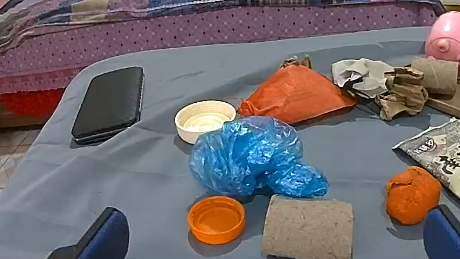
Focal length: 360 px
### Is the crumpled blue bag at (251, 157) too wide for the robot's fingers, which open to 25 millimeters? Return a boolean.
True

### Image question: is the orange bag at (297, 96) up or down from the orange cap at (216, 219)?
Up.

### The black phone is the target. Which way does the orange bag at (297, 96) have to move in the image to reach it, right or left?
Left.

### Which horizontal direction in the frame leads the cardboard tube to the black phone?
Left.

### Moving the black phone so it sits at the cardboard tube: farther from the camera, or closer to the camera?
Closer.

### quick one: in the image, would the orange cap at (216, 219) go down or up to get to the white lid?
Up.

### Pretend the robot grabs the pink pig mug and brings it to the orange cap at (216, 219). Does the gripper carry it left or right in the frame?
Left.

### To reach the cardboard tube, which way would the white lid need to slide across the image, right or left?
Right.

